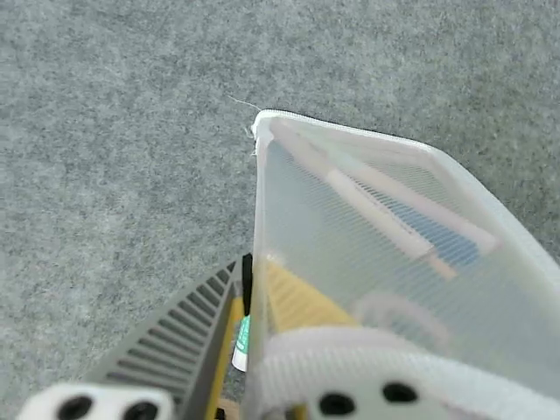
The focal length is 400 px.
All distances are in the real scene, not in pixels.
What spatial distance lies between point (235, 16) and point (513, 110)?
0.602ft

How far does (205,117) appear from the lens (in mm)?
239

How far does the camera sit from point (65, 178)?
0.239 meters

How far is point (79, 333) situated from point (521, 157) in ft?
1.016

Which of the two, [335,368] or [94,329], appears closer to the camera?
[335,368]

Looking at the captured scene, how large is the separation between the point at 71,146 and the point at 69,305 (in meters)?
0.100

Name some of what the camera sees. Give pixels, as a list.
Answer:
- translucent mesh pouch (385, 237)

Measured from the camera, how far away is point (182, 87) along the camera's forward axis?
0.770ft

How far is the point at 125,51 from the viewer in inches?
8.97

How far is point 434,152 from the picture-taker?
0.219 m

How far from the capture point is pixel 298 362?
0.064 meters

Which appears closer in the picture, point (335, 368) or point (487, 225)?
point (335, 368)

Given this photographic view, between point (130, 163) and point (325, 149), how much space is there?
0.122 meters

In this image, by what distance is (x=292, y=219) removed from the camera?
181 millimetres

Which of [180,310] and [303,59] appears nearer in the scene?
[180,310]

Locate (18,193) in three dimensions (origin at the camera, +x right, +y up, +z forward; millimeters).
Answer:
(-150, 7, 238)

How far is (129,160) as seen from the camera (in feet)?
0.788

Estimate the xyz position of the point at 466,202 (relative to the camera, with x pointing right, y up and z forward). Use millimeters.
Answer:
(95, 2, 194)
